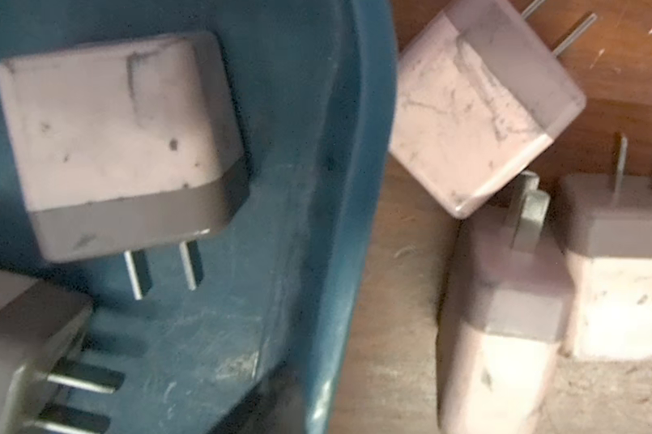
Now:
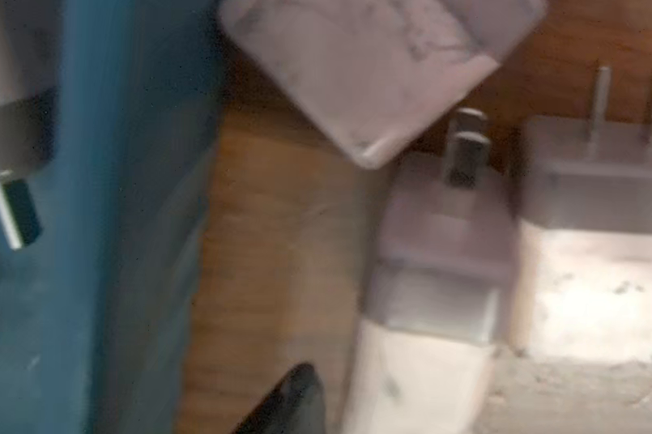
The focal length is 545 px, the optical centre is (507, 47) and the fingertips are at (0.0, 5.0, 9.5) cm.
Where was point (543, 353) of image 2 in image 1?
[585, 353]
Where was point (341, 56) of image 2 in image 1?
[447, 139]
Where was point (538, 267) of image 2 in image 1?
[581, 286]
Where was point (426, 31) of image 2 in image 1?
[506, 120]
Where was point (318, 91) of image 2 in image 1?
[430, 164]
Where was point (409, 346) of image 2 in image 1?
[501, 345]
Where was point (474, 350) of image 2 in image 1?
[546, 347]
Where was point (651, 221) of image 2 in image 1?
out of view
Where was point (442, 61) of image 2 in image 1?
[517, 140]
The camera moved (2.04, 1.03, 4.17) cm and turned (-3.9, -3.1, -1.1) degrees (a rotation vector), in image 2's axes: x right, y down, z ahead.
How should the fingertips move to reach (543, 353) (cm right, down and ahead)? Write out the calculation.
In image 1: (585, 353)
Lens distortion: small
Corrected for the turn = (585, 353) rotated by (3.9, 3.1, 1.1) degrees = (607, 310)
Parallax in x = 607 - 543 = 64 px
Pixels from centre = 607 - 507 = 100 px
Depth = (focal length * move right - pixels from centre * move ahead) / parallax = (545 * 2.04 - 100 * 4.17) / 64 = (1111.8 - 417) / 64 = 694.8 / 64 = 10.9 cm
Right of the camera: about 0.7 cm
Down from the camera: about 5.8 cm
Offset = (right, down, depth) - fingertips = (0.7, 5.8, 10.9) - (0.0, 5.0, 9.5) = (0.7, 0.8, 1.4) cm
Would the fingertips close on that exact spot? maybe
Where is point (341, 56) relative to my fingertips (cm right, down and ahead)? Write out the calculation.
In image 1: (447, 139)
Lens distortion: small
Corrected for the turn = (447, 139) rotated by (3.9, 3.1, 1.1) degrees = (476, 100)
Parallax in x = 476 - 341 = 135 px
Pixels from centre = 476 - 507 = -31 px
Depth = (focal length * move right - pixels from centre * move ahead) / parallax = (545 * 2.04 - (-31) * 4.17) / 135 = (1111.8 - (-129.27)) / 135 = 1241.07 / 135 = 9.2 cm
Right of the camera = (x - centre x) * depth / focal length = (341 - 507) * 9.2 / 545 = -2.8 cm
Down from the camera = (y - centre y) * depth / focal length = (56 - 47) * 9.2 / 545 = 0.2 cm
Offset = (right, down, depth) - fingertips = (-2.8, 0.2, 9.2) - (0.0, 5.0, 9.5) = (-2.8, -4.8, -0.3) cm
Would the fingertips close on that exact spot? no
